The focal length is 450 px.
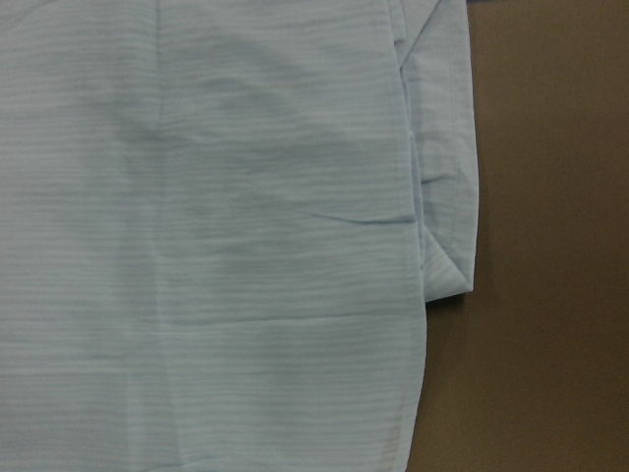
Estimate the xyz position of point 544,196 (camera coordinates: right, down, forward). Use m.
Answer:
(0.130, -0.022, 0.258)

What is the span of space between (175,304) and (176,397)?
55 mm

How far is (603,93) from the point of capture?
0.260 metres

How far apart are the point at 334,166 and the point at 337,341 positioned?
103 mm

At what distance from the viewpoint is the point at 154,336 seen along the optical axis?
0.273 metres

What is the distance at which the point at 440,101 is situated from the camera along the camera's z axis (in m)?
0.268

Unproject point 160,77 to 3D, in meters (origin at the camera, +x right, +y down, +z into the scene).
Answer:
(-0.098, -0.100, 0.288)

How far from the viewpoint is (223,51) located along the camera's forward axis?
0.929ft

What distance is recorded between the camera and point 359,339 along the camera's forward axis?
0.262 metres

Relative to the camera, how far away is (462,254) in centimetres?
25.8

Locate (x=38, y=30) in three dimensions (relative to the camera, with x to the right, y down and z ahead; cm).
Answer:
(-18.1, -13.3, 29.6)

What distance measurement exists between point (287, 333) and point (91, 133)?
178 millimetres

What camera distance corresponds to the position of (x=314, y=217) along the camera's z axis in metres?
0.271

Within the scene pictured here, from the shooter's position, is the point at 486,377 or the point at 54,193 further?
the point at 54,193

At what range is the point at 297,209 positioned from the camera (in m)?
0.272

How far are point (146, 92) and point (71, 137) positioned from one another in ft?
0.187

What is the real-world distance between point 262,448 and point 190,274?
110 millimetres

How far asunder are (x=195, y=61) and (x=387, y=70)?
0.395ft

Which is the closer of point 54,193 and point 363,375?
point 363,375

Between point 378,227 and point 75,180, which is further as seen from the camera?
point 75,180

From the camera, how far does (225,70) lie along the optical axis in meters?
0.283
